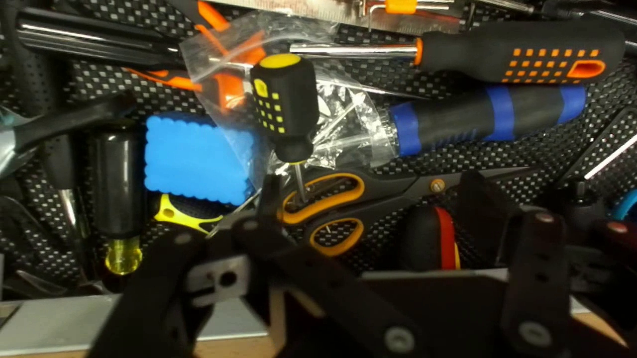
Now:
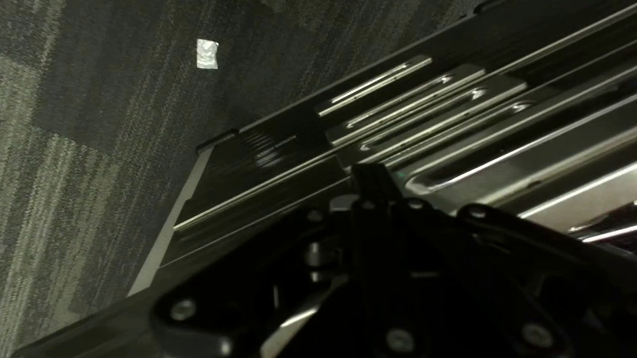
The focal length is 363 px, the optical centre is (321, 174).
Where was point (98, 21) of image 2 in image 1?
out of view
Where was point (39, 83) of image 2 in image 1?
out of view
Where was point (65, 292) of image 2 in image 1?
out of view
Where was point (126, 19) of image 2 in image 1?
out of view
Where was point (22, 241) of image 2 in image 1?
out of view
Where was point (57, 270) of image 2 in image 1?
out of view
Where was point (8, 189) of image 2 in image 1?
out of view
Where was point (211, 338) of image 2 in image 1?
on the gripper
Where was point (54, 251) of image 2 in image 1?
out of view
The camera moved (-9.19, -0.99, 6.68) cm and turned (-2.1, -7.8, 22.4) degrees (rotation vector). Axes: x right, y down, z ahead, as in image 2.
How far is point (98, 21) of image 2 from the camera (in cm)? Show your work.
Match in image 1: out of view, so can't triangulate
Depth: about 78.9 cm
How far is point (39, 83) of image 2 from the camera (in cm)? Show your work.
Match in image 1: out of view, so can't triangulate
Depth: about 82.9 cm
